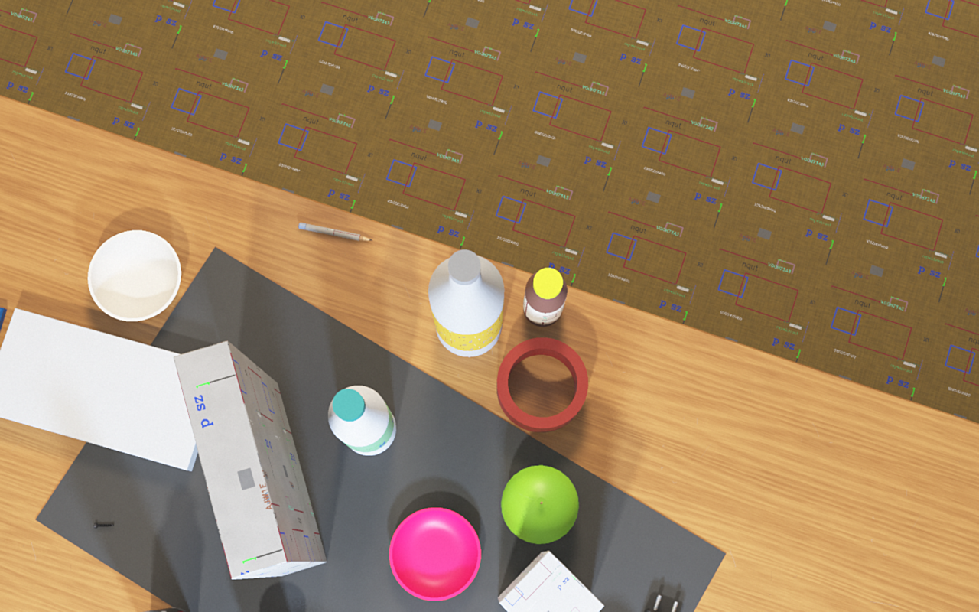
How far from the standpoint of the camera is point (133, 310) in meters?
1.503

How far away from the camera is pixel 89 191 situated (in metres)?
1.540

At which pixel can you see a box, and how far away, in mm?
(248, 463), 1187 mm

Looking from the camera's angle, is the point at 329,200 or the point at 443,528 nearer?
the point at 443,528

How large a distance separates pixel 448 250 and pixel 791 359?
1055 millimetres

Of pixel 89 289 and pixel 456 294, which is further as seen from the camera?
pixel 89 289

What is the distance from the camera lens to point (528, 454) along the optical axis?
58.34 inches

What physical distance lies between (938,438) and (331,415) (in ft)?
2.225

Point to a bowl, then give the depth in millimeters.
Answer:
(134, 275), 1517 millimeters

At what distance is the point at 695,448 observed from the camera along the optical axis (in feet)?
4.871

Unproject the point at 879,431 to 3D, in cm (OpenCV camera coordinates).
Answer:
(43.7, 14.0, 148.9)

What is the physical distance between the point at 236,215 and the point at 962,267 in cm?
145.3

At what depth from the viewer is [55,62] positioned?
8.173 feet

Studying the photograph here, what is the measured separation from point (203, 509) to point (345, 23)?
1284 mm

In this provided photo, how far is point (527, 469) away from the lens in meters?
1.428

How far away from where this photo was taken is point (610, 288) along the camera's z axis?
7.909 feet

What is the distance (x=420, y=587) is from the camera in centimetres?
144.3

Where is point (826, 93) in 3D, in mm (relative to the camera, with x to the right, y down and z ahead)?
(629, -396, 2482)
